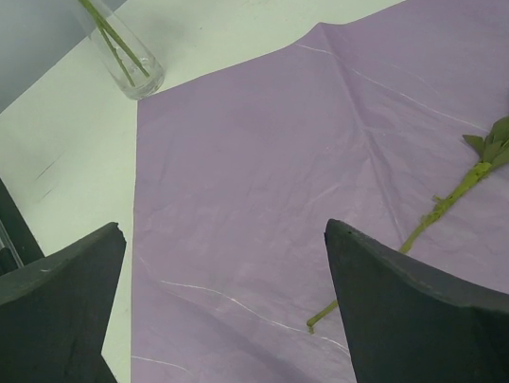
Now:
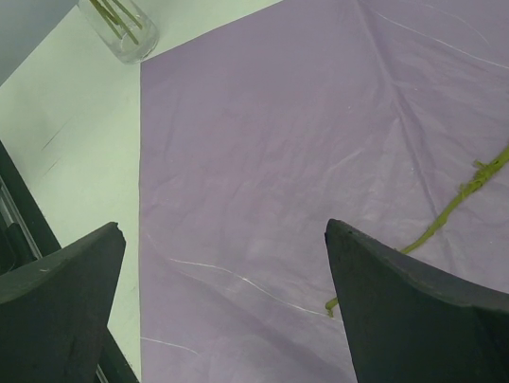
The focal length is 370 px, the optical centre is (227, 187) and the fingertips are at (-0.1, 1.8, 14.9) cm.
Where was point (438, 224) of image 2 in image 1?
[404, 249]
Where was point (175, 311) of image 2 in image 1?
[166, 330]
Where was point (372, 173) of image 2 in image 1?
[347, 206]
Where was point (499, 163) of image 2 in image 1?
[453, 198]
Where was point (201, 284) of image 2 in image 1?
[191, 305]
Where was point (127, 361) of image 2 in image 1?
[117, 382]
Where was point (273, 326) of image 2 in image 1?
[259, 343]
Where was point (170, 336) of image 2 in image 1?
[161, 354]
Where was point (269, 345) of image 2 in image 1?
[255, 360]
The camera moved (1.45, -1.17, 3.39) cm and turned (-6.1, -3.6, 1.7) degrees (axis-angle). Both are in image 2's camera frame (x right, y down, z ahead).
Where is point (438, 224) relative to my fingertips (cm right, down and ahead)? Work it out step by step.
In image 1: (404, 249)
Lens distortion: small
Without the rotation = (404, 249) rotated by (6.1, 3.6, -1.7) degrees = (432, 205)
Disparity in y = 205 - 224 = -19 px
Pixels from centre = 205 - 187 = 18 px
Depth = (focal length * move down - pixels from centre * move ahead) / disparity = (370 * (-1.17) - 18 * 3.39) / (-19) = (-432.9 - 61.02) / (-19) = -493.92 / (-19) = 26.0 cm
Right of the camera: about 15.0 cm
Down from the camera: about 2.6 cm
Offset = (right, down, depth) - fingertips = (15.0, 2.6, 26.0) - (-0.1, 1.8, 14.9) = (15.1, 0.8, 11.1) cm
Between the fingers? no
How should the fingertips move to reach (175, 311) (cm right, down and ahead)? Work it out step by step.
In image 1: (166, 330)
Lens distortion: small
Without the rotation = (166, 330) rotated by (6.1, 3.6, -1.7) degrees = (195, 287)
Disparity in y = 287 - 311 = -24 px
Pixels from centre = 287 - 187 = 100 px
Depth = (focal length * move down - pixels from centre * move ahead) / disparity = (370 * (-1.17) - 100 * 3.39) / (-24) = (-432.9 - 339) / (-24) = -771.9 / (-24) = 32.2 cm
Right of the camera = (x - centre x) * depth / focal length = (175 - 227) * 32.2 / 370 = -4.5 cm
Down from the camera = (y - centre y) * depth / focal length = (311 - 187) * 32.2 / 370 = 10.8 cm
Offset = (right, down, depth) - fingertips = (-4.5, 10.8, 32.2) - (-0.1, 1.8, 14.9) = (-4.4, 9.0, 17.3) cm
Between the fingers? no
